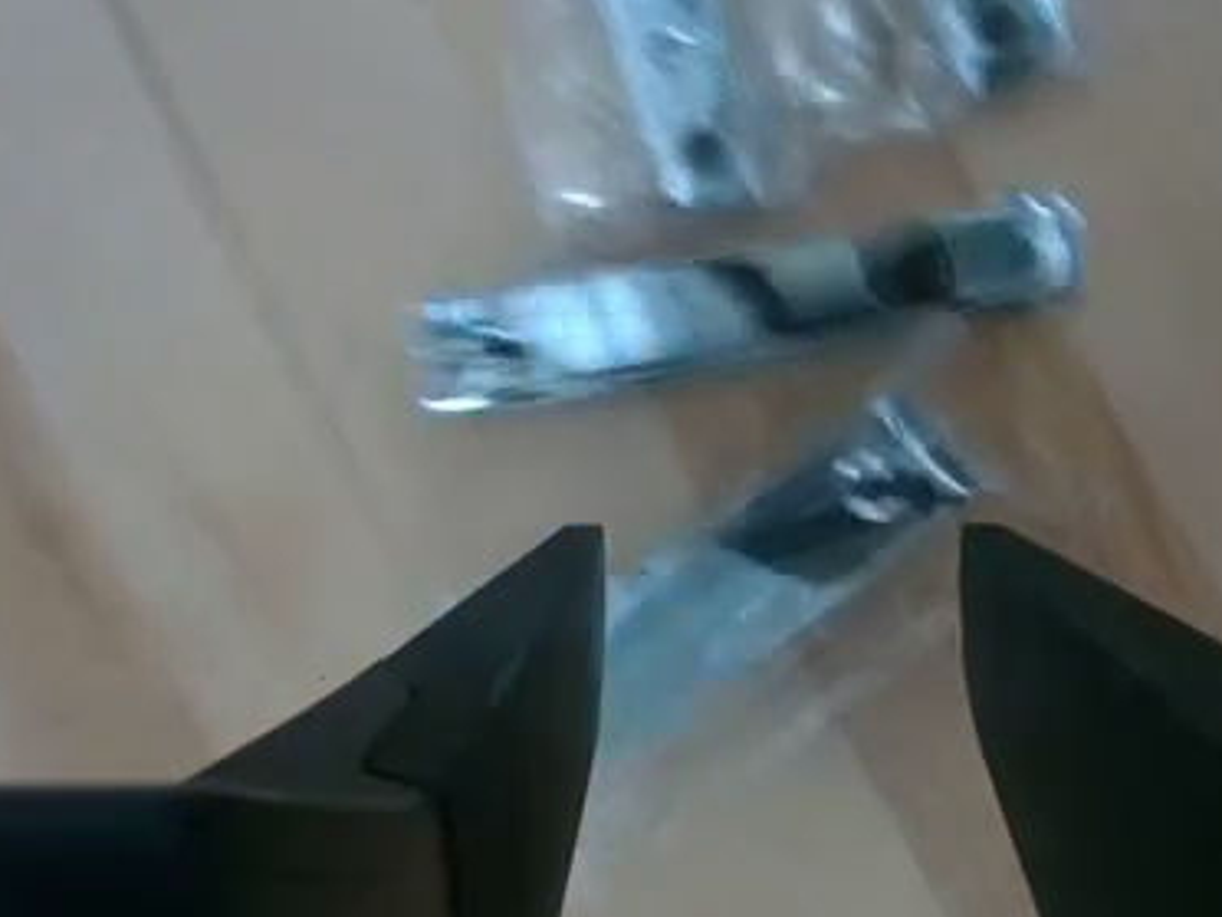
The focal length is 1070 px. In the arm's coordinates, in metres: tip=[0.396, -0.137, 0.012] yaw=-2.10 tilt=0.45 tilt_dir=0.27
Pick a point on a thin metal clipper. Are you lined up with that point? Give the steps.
Thin metal clipper: at (609, 330)
Where the gripper would land: (832, 545)
Error right in the image ~ -0.025 m
Error up in the image ~ 0.025 m
Image right, in the arm's axes = (cos(yaw), sin(yaw)) = (cos(-2.10), sin(-2.10)) = (-0.505, -0.863)
Image up, in the arm's axes = (-sin(yaw), cos(yaw)) = (0.863, -0.505)
Move = error right * image right + error up * image up = -0.025 * (-0.505, -0.863) + 0.025 * (0.863, -0.505) = (0.034, 0.009) m
Target = tip + move = (0.396, -0.137) + (0.034, 0.009) = (0.430, -0.128) m
Length of the move = sqrt(0.034**2 + 0.009**2) = 0.035 m
Lined up (within 0.02 m)? 0.035 >= 0.02, so no
